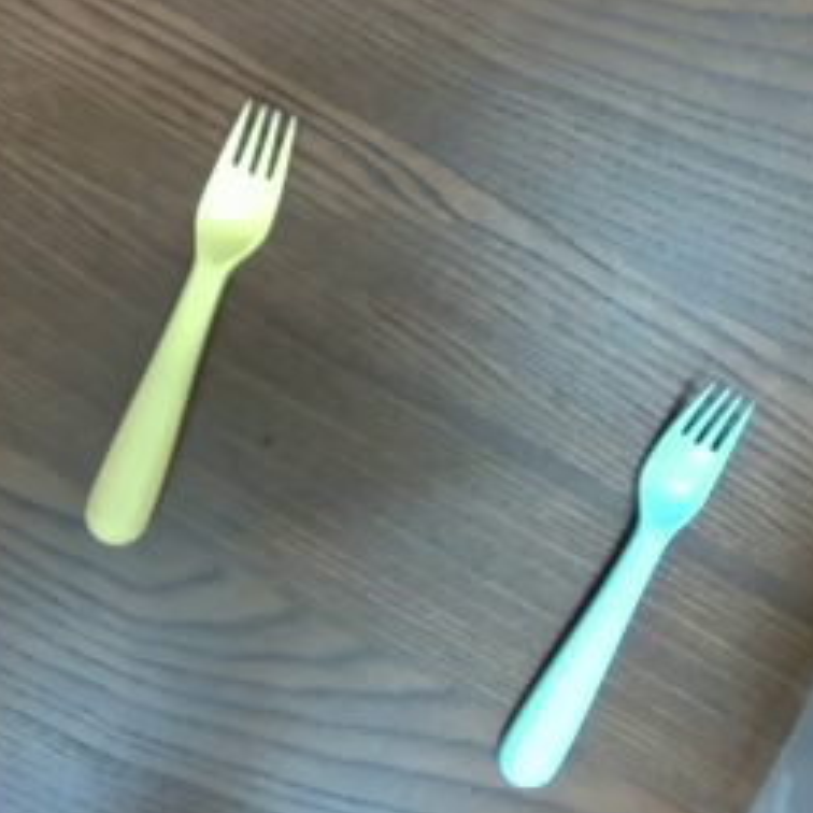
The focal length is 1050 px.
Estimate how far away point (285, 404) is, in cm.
37.0
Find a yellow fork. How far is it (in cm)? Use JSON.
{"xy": [237, 204], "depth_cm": 36.3}
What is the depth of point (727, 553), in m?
0.379
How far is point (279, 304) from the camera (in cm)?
36.9
